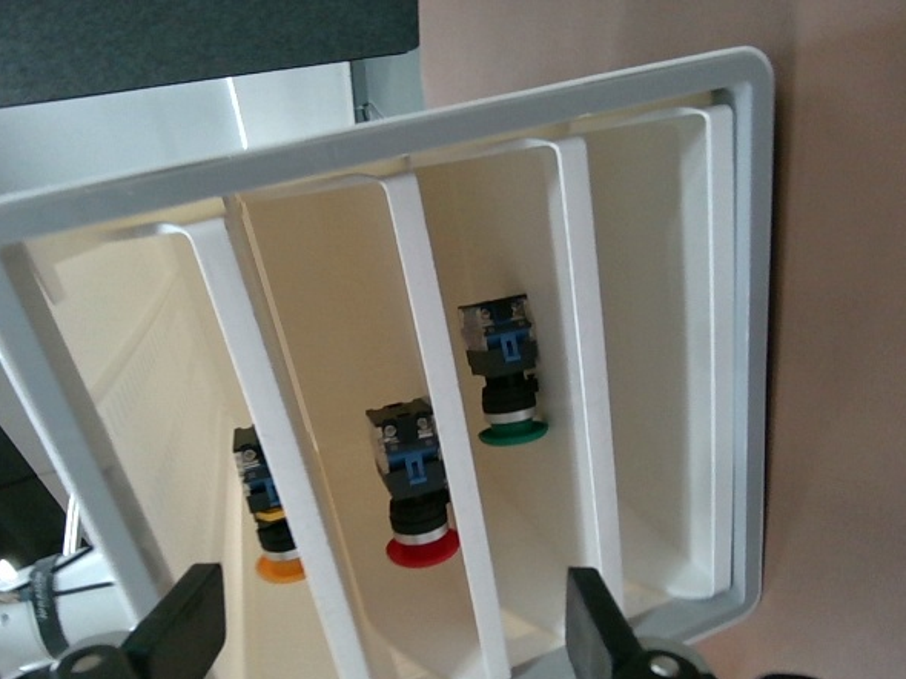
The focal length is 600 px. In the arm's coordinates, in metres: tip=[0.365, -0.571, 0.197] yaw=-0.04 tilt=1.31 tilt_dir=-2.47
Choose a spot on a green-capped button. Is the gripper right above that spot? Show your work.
Green-capped button: pixel (509, 387)
Spot straight below the gripper: right of the picture
Offset right in the picture ≈ -0.124 m
Offset up in the picture ≈ -0.069 m
Picture right, in the arm's axes = (cos(yaw), sin(yaw)) = (cos(-0.04), sin(-0.04)) = (0.999, -0.040)
Picture up, in the arm's axes = (-sin(yaw), cos(yaw)) = (0.040, 0.999)
Move = offset right · picture right + offset up · picture up = -0.124 · (0.999, -0.040) + (-0.069) · (0.040, 0.999) = (-0.127, -0.064) m
Target = tip + move = (0.365, -0.571) + (-0.127, -0.064) = (0.238, -0.635) m
Length of the move = √((-0.127)² + (-0.064)²) = 0.142 m
Lined up (within 0.02 m)? 0.142 ≥ 0.02, so no
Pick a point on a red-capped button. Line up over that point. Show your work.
Red-capped button: pixel (415, 495)
Spot straight below the gripper: right of the picture
Offset right in the picture ≈ -0.085 m
Offset up in the picture ≈ -0.080 m
Picture right, in the arm's axes = (cos(yaw), sin(yaw)) = (cos(-0.04), sin(-0.04)) = (0.999, -0.040)
Picture up, in the arm's axes = (-sin(yaw), cos(yaw)) = (0.040, 0.999)
Move = offset right · picture right + offset up · picture up = -0.085 · (0.999, -0.040) + (-0.080) · (0.040, 0.999) = (-0.088, -0.077) m
Target = tip + move = (0.365, -0.571) + (-0.088, -0.077) = (0.277, -0.648) m
Length of the move = √((-0.088)² + (-0.077)²) = 0.117 m
Lined up to begin with (within 0.02 m)? 0.117 ≥ 0.02, so no
